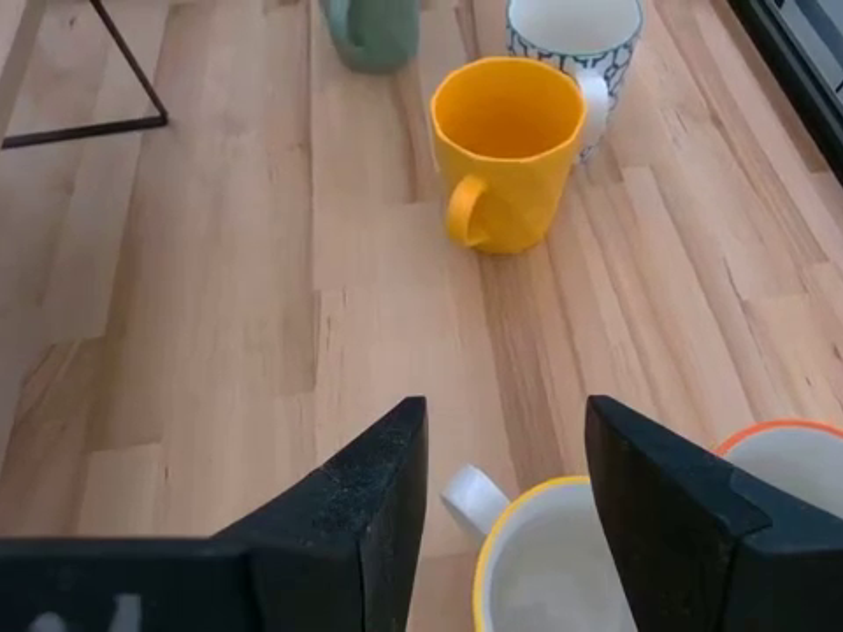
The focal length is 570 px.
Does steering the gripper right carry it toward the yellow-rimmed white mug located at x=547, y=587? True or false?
true
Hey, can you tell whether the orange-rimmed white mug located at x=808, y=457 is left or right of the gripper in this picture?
right
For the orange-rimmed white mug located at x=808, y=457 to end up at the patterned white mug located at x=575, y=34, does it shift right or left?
left
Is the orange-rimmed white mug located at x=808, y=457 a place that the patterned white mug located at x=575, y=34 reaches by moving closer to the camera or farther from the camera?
closer
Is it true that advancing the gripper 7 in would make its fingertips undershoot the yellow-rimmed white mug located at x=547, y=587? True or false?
false
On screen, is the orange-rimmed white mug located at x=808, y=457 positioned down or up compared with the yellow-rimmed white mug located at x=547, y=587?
up
